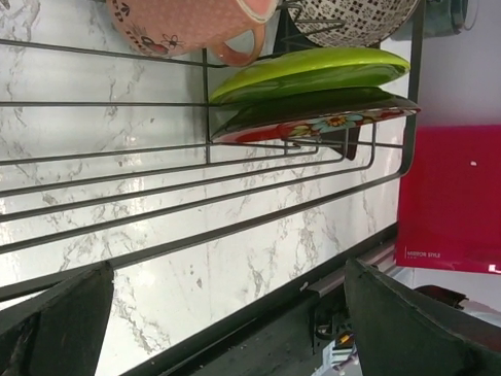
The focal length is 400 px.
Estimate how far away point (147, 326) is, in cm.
32.6
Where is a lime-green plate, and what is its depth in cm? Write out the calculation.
Pixel: (314, 69)
Edge pixels: (223, 82), (404, 60)
Apparent size = √((404 - 223)² + (82 - 60)²) = 182 px
Physical size ≈ 11.9 cm
Distance = focal length × physical size / apparent size = 400 × 11.9 / 182 = 26.2 cm
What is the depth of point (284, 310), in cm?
47.9
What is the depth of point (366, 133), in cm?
57.9
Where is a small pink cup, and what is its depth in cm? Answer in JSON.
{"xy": [170, 12], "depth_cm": 21.2}
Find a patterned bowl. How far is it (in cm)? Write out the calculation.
Pixel: (340, 7)
Edge pixels: (288, 8), (414, 8)
Apparent size = 414 - 288 = 126 px
Physical size ≈ 10.4 cm
Distance = focal length × physical size / apparent size = 400 × 10.4 / 126 = 33.0 cm
